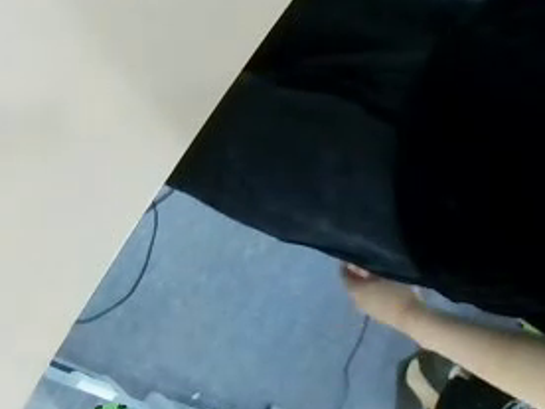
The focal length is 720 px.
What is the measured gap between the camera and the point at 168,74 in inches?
21.43

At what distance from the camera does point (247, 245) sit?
72.74 inches

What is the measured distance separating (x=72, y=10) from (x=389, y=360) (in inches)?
79.84

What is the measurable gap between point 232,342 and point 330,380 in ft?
1.45

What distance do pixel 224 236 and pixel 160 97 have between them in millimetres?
1259

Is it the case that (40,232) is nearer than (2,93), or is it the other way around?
(2,93)

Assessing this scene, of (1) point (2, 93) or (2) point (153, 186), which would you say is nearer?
(1) point (2, 93)

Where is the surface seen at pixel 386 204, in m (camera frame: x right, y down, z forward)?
(0.100, 0.000, 0.630)

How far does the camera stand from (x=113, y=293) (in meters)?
1.65

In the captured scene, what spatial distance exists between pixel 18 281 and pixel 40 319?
39 mm

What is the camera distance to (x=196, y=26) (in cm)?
54.5

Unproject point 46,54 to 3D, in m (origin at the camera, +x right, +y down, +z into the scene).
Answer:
(-0.159, -0.106, 0.482)

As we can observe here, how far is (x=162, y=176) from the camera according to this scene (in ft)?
1.87

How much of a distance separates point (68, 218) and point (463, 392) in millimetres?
2025

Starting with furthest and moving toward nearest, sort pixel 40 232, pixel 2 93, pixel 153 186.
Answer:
1. pixel 153 186
2. pixel 40 232
3. pixel 2 93

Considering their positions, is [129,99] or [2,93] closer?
[2,93]

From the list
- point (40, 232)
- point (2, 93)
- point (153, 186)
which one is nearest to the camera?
point (2, 93)

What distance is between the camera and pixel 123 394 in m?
1.67

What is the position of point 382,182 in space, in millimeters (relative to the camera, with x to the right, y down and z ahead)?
(96, -20, 629)

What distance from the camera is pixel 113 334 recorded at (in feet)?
5.52

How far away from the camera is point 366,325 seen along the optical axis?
2207 mm

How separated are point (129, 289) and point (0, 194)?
47.34 inches

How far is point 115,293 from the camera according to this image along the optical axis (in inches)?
64.80
